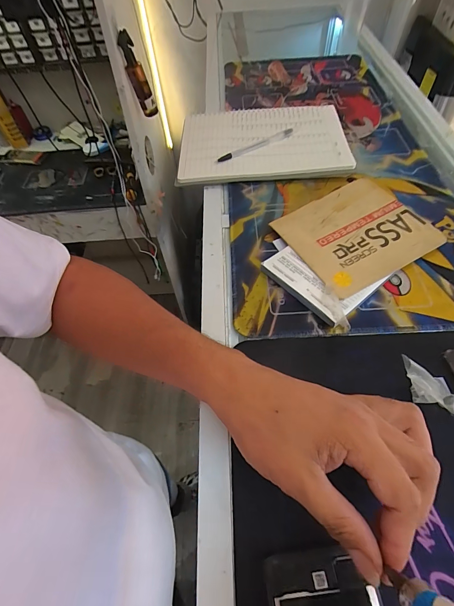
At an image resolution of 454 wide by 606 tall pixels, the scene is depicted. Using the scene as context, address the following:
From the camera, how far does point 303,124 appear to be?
20.76 inches

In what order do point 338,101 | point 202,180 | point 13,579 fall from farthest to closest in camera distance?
point 338,101
point 202,180
point 13,579

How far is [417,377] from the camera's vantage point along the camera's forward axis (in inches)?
10.39

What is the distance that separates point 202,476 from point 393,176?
0.464 meters

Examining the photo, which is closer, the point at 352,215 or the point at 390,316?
the point at 390,316

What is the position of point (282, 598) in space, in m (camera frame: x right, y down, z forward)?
(0.036, 0.192, 0.205)

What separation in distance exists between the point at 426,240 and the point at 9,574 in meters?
0.448

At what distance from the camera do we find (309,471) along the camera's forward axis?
0.187m

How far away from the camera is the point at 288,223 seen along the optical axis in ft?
1.309

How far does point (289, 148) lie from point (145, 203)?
0.524 metres

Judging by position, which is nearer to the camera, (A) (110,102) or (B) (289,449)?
(B) (289,449)

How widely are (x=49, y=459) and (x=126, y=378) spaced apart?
4.265 feet

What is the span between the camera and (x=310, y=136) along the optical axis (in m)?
0.512

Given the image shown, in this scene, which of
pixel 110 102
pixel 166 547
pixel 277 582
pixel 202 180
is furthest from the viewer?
pixel 110 102

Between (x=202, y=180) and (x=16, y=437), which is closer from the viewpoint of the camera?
(x=16, y=437)

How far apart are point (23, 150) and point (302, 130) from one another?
1091mm

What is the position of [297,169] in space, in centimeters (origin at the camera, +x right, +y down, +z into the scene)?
(10.3, -19.6, 46.1)

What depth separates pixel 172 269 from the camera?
3.719 feet

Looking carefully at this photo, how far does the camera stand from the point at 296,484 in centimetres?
18.8

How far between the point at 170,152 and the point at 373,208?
1.018 m

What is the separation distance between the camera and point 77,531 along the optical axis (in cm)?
19.7

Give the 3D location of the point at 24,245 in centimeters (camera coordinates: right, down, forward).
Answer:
(-18.4, -5.2, 28.5)

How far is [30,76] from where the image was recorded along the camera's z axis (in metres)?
1.073
